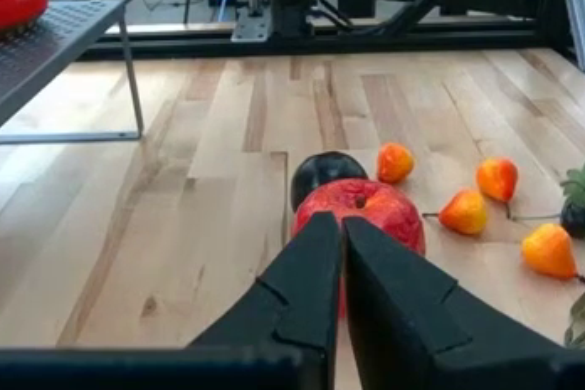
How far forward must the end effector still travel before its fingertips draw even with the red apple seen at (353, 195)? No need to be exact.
8 in along the approach axis.
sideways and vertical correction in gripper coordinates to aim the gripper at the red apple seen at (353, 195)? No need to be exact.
Move the gripper 1 in right and 3 in down.
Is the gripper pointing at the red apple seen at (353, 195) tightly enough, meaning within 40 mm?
No.
